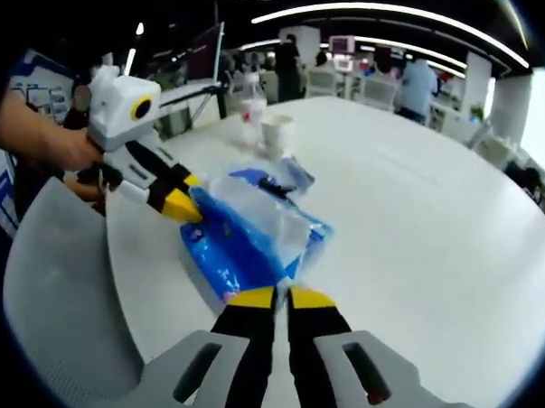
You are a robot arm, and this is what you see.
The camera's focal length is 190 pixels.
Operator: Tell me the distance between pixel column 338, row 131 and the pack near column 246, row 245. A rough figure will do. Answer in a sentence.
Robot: Between pixel column 338, row 131 and the pack near column 246, row 245, the distance is 50 cm.
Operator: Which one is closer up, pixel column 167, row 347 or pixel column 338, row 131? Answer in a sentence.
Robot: Between pixel column 167, row 347 and pixel column 338, row 131, the one closer to the camera is pixel column 167, row 347.
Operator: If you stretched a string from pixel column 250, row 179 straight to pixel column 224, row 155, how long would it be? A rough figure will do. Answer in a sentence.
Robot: Pixel column 224, row 155 lies at a distance from pixel column 250, row 179 of about 15 cm.
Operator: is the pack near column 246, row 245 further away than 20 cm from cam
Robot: no
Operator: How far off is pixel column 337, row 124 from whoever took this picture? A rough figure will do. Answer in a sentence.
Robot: Pixel column 337, row 124 is at a depth of 58 cm.
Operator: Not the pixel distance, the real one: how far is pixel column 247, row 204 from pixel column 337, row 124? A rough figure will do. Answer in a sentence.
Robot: Pixel column 247, row 204 and pixel column 337, row 124 sit about 54 cm from each other.
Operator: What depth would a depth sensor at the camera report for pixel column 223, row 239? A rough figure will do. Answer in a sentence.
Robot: The depth of pixel column 223, row 239 is 17 cm.
